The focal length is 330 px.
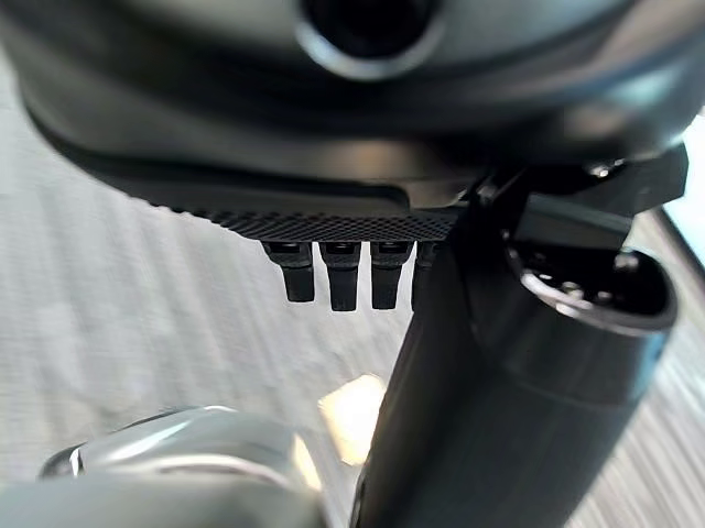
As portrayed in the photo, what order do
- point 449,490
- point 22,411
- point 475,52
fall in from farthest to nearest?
point 22,411, point 449,490, point 475,52

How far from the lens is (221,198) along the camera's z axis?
67 mm

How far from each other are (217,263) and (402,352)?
699mm

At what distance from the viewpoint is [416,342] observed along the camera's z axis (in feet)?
0.229

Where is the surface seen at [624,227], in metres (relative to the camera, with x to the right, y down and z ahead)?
(0.045, -0.009, 0.059)

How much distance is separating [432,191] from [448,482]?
5.5 cm

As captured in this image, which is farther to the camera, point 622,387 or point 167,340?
point 167,340

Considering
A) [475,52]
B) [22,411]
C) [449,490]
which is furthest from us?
[22,411]

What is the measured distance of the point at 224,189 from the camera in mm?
65

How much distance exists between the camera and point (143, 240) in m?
0.670

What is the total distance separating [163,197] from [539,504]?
0.092 m

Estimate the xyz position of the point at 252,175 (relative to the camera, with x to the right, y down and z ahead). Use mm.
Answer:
(-21, -19, 61)

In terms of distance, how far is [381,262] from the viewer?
0.143m

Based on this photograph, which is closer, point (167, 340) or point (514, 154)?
point (514, 154)

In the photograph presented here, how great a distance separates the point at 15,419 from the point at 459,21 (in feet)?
2.581

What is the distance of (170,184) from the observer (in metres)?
0.063

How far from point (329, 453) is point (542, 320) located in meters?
0.699

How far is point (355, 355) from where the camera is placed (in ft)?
2.392

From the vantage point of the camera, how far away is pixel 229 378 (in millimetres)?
639

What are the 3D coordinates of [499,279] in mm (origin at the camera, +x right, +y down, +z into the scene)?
(22, 1, 55)

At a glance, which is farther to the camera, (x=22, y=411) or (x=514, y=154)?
(x=22, y=411)

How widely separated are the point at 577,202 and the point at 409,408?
50 mm

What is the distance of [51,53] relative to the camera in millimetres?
44
